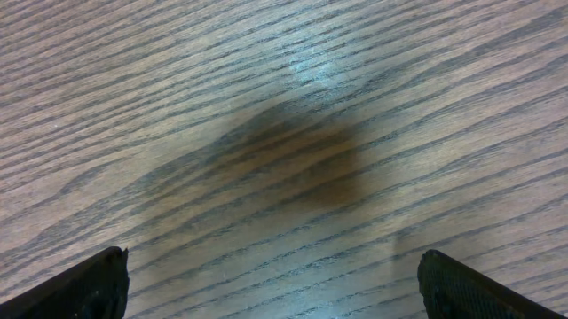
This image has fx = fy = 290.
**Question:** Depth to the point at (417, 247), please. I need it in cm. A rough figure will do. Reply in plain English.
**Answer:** The point at (417, 247) appears at a camera distance of 12 cm.

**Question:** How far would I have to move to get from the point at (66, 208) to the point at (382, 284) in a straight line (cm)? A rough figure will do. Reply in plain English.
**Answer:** distance from the point at (66, 208) to the point at (382, 284) is roughly 14 cm

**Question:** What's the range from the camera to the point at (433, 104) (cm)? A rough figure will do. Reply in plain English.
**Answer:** The estimated depth of the point at (433, 104) from the camera is 11 cm.

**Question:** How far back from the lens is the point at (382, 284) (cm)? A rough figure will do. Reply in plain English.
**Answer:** In camera coordinates, the point at (382, 284) has a depth of 12 cm.

